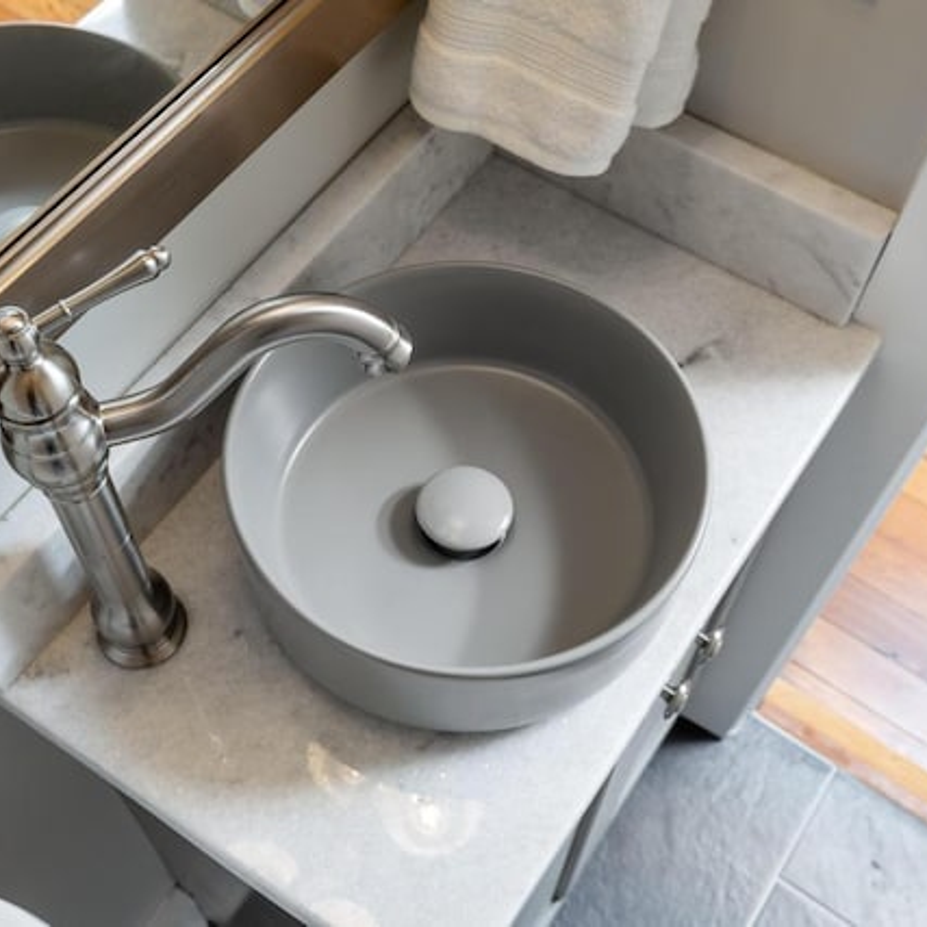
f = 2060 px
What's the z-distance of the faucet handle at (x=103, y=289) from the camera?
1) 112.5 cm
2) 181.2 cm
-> 1)
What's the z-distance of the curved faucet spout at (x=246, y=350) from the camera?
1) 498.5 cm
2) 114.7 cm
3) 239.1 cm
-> 2)
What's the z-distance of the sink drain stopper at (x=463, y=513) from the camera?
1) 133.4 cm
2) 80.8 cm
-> 1)
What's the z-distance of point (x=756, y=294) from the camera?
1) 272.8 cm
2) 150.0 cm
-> 2)
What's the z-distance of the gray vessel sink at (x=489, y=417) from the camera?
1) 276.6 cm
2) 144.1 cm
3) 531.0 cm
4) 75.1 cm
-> 2)
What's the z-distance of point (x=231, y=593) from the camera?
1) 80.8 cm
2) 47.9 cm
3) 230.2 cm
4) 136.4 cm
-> 4)
